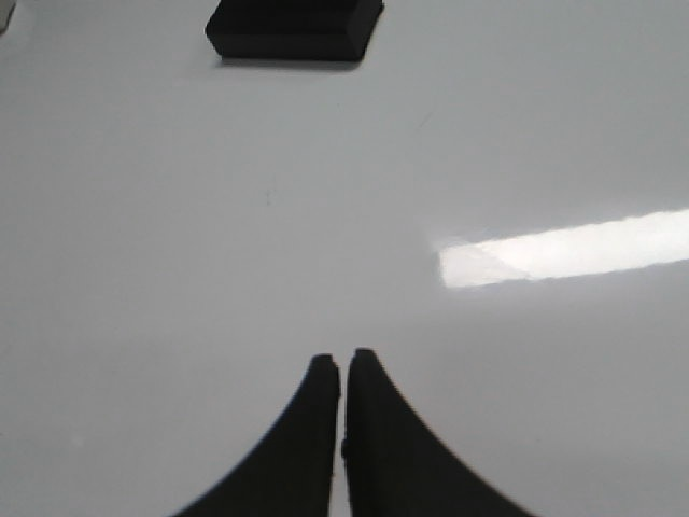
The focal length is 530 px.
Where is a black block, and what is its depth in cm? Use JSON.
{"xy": [293, 26], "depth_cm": 39.0}
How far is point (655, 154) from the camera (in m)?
0.27
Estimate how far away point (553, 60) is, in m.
0.32
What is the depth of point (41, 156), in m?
0.45
